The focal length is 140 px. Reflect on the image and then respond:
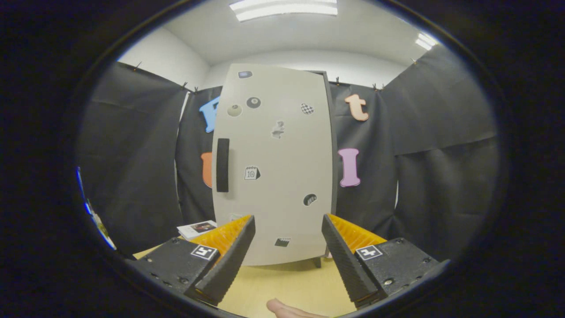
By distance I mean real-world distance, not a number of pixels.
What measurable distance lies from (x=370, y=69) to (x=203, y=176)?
2.265m

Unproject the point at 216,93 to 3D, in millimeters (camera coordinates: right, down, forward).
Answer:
(-618, -714, 1018)

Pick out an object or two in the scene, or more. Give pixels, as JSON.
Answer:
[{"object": "tabletop", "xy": [282, 282]}, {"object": "shut cabinet door", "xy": [273, 163]}]

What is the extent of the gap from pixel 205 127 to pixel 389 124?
1521mm

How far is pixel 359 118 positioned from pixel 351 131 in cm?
15.8

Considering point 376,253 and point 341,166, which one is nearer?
point 376,253

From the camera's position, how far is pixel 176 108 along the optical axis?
36.45 inches

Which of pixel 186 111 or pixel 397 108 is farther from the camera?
pixel 186 111

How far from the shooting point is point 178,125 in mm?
983

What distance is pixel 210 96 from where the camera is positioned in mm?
1025

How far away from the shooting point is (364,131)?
3.188 ft

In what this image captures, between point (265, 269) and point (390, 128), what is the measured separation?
1.384 metres

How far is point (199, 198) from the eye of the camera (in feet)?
3.065

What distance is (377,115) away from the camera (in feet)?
3.206

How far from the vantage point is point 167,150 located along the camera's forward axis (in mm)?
867

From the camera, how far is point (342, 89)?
1.016m

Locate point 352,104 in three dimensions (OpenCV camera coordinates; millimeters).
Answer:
(530, -567, 996)

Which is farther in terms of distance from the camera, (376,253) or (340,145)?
(340,145)
